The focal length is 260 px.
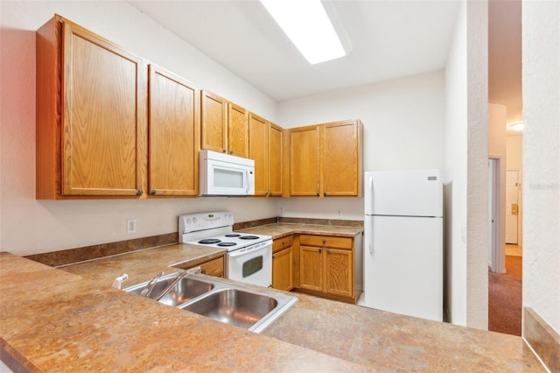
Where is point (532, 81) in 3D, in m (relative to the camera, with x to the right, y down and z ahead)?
(0.67, -0.28, 0.67)

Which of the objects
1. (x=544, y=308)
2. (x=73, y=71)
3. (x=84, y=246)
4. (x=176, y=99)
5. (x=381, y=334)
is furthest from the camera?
(x=176, y=99)

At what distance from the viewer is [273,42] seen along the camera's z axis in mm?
2543

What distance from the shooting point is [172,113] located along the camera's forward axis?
2.04 m

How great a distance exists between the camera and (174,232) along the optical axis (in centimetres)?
240

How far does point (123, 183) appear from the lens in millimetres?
1667

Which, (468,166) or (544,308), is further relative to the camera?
(468,166)

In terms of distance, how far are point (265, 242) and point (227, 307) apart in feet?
4.55

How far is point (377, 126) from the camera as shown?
11.4 feet

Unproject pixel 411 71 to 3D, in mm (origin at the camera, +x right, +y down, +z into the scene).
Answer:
(1625, -1420, 3150)

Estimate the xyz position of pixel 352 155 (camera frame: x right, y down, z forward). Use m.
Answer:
(0.93, -0.40, 3.27)

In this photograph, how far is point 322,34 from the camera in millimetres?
2193

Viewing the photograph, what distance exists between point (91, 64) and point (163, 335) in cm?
165

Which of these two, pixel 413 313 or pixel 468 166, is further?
pixel 413 313

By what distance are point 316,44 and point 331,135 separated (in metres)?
1.30

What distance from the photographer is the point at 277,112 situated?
4234 mm

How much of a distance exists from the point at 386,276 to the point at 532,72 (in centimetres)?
244

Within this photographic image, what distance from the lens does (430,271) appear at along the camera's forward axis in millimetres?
2512

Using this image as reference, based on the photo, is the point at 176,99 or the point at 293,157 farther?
the point at 293,157

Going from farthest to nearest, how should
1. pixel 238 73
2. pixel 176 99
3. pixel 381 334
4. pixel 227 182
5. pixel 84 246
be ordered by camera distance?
pixel 238 73 > pixel 227 182 > pixel 176 99 > pixel 84 246 > pixel 381 334

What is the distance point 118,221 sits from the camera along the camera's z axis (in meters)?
1.95

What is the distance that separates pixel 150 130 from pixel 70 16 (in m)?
0.85

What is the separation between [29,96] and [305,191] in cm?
283
